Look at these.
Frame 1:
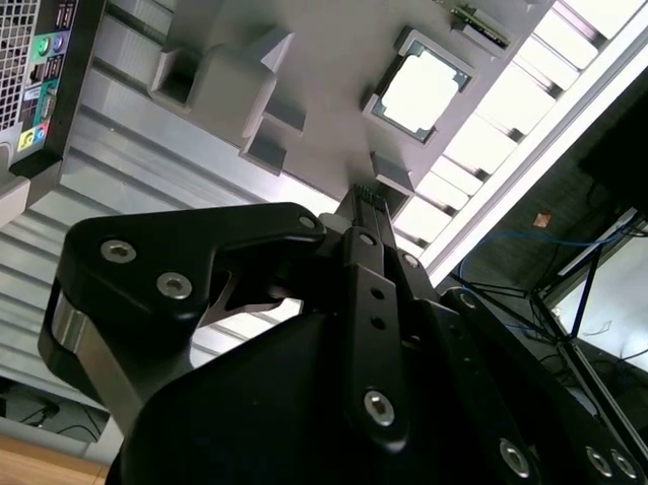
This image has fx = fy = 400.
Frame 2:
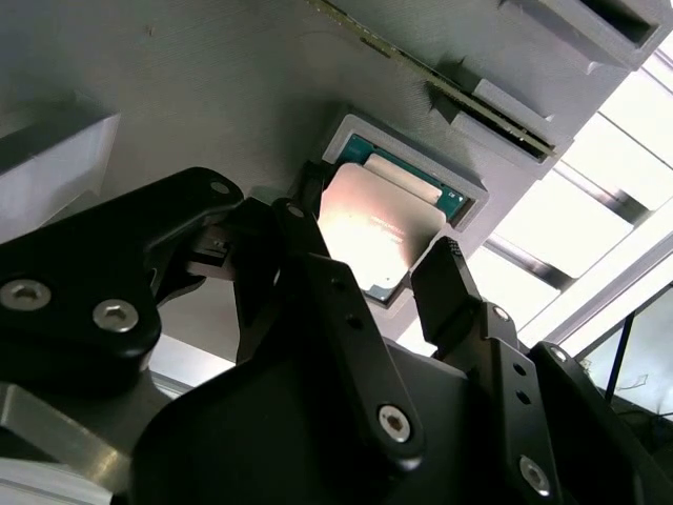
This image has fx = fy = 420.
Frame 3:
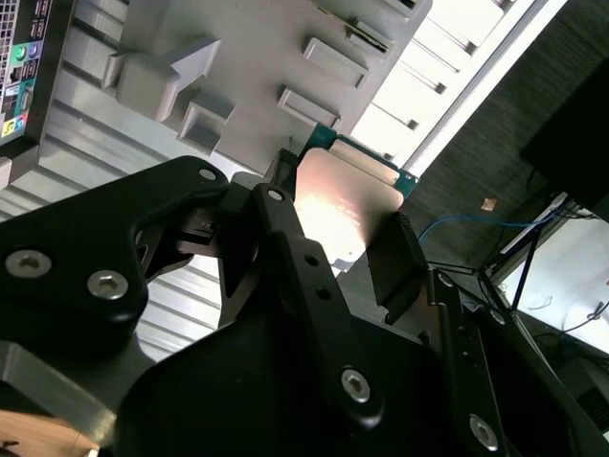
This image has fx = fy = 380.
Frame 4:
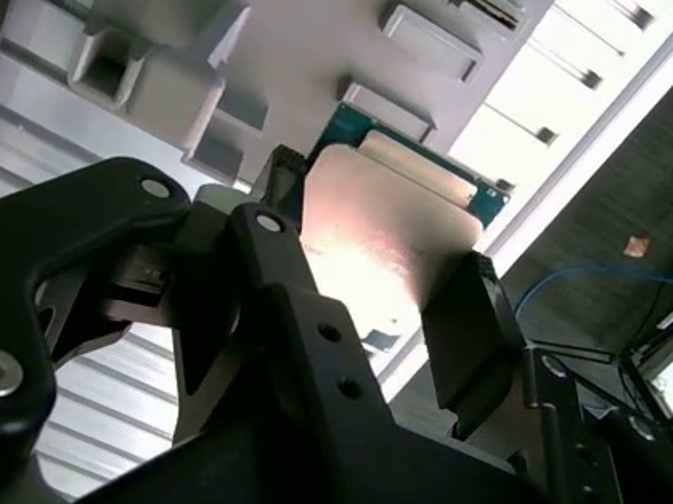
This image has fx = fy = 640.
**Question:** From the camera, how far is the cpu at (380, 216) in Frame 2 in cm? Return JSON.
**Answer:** {"estimate_cm": 14.4}

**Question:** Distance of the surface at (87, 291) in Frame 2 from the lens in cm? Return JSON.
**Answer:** {"estimate_cm": 6.6}

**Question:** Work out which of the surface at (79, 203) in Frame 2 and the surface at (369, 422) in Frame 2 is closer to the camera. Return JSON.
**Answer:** {"estimate": "surface at (369, 422) in Frame 2"}

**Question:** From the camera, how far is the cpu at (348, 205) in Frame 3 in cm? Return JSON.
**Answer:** {"estimate_cm": 14.9}

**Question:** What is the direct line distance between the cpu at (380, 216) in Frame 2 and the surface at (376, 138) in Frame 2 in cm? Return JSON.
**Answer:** {"estimate_cm": 2.7}

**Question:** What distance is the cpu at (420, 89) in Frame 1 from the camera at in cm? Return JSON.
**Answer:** {"estimate_cm": 27.7}

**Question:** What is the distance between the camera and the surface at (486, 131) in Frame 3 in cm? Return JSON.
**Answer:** {"estimate_cm": 121.1}

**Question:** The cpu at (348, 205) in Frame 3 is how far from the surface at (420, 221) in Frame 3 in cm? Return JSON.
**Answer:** {"estimate_cm": 132.1}

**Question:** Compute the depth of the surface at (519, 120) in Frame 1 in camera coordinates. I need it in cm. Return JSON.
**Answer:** {"estimate_cm": 30.9}

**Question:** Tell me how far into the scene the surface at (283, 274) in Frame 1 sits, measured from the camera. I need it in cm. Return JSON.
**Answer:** {"estimate_cm": 11.4}

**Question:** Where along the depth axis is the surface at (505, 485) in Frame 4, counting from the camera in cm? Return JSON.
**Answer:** {"estimate_cm": 8.8}

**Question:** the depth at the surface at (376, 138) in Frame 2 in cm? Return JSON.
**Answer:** {"estimate_cm": 13.3}

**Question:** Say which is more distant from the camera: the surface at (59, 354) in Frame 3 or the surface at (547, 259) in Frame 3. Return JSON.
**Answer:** {"estimate": "surface at (547, 259) in Frame 3"}

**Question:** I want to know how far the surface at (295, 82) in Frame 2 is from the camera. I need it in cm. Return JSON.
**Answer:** {"estimate_cm": 13.5}

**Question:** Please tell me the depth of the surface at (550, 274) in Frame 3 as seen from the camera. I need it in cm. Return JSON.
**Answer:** {"estimate_cm": 135.0}

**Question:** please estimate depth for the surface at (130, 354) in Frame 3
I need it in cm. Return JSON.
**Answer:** {"estimate_cm": 6.6}

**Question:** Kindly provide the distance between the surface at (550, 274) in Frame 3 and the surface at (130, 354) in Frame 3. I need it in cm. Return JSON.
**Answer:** {"estimate_cm": 158.1}

